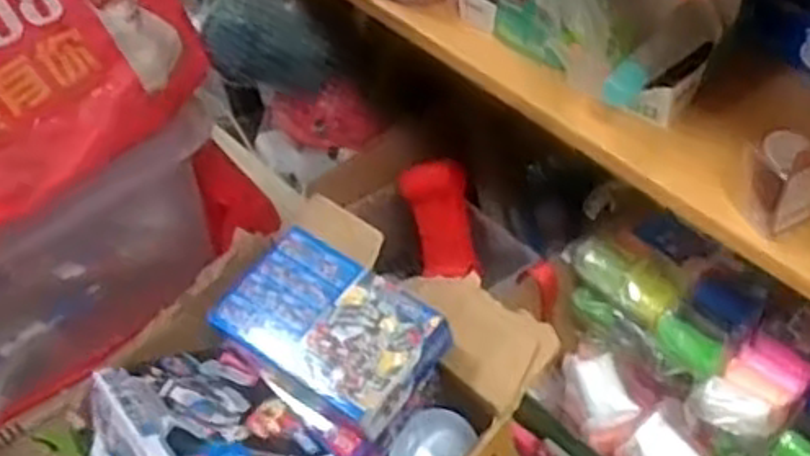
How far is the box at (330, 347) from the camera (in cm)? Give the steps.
Endpoints: (248, 270), (416, 391)
Physical size ≈ 15.1 cm
Size in pixels = √((416 - 248)² + (391 - 270)²) = 207 px
Focal length ≈ 1000 px
Depth = focal length × physical size / size in pixels = 1000 × 15.1 / 207 = 72.9 cm
